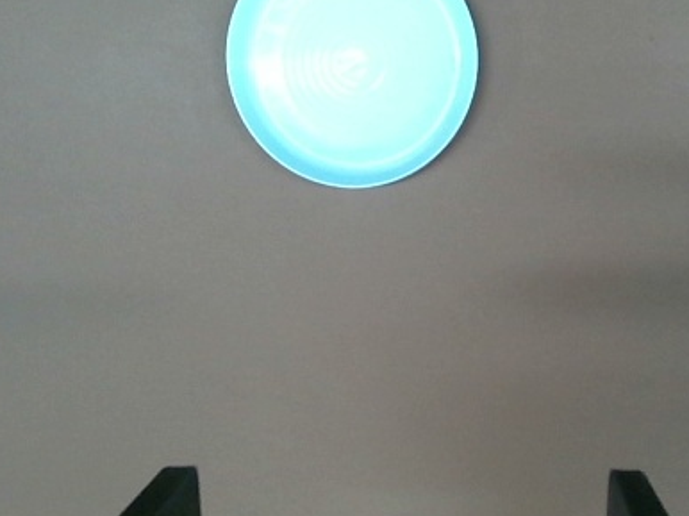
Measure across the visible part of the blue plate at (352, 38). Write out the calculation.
True span ≈ 18.4 cm
Edges: (227, 57), (477, 57)
Span in the image = 477 - 227 = 250 px
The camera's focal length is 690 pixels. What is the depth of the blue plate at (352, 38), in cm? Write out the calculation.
Distance from the camera = focal length × true span / span in the image = 690 × 18.4 / 250 = 50.8 cm
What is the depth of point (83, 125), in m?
0.539
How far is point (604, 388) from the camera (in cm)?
56.7
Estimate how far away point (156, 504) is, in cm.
13.2
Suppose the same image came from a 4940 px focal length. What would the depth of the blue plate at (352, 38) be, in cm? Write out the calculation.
Distance from the camera = focal length × true span / span in the image = 4940 × 18.4 / 250 = 363.6 cm
